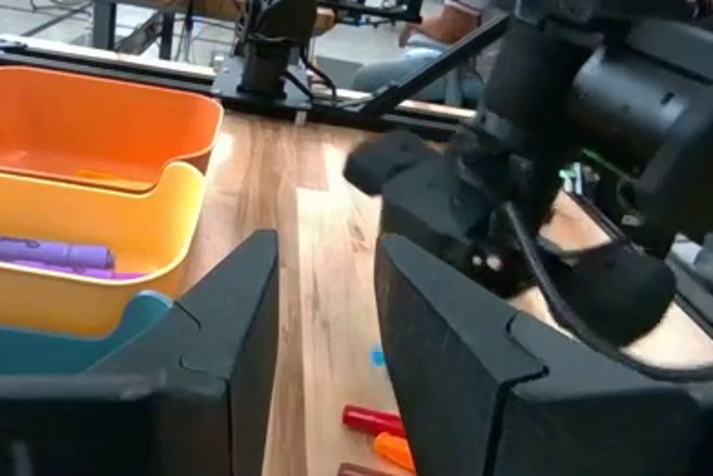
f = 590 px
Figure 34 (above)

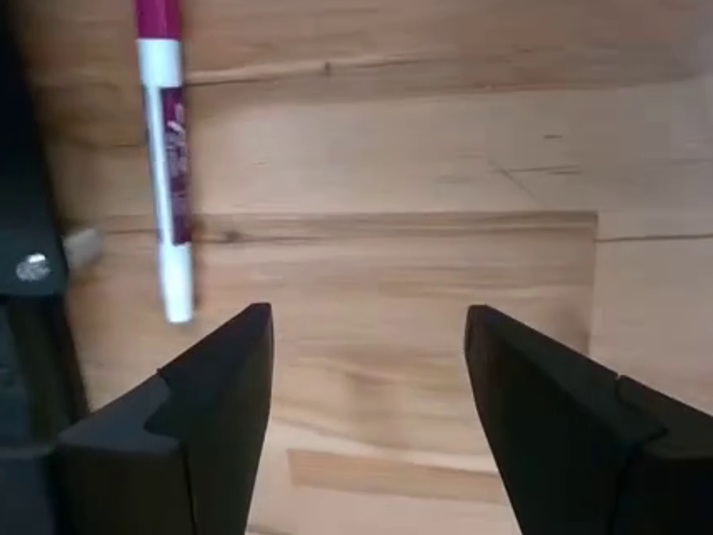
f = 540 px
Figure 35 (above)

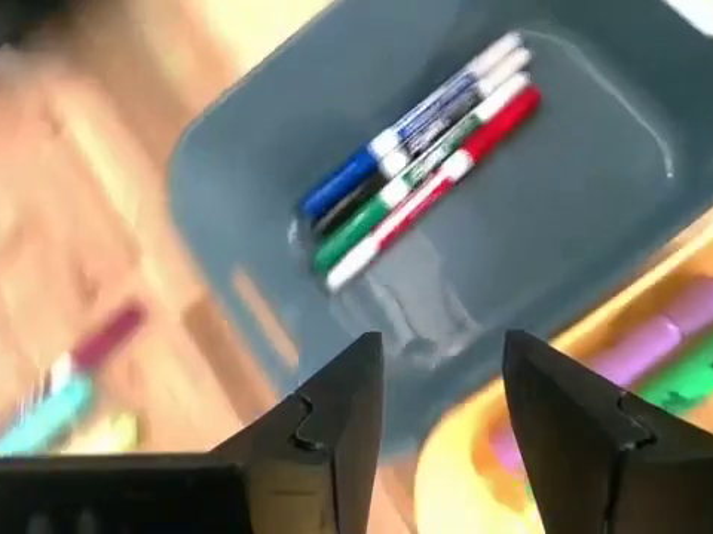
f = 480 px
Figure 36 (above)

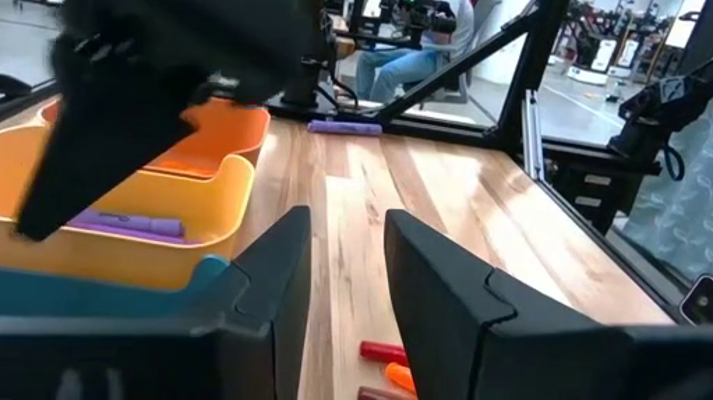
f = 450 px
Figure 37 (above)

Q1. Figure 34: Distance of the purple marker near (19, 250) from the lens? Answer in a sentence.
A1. The estimated depth of the purple marker near (19, 250) from the camera is 35.7 centimeters.

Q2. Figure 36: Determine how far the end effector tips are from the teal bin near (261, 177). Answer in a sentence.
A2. The teal bin near (261, 177) is located 14.7 centimeters from the end effector's fingertips.

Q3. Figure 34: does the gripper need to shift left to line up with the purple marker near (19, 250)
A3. yes

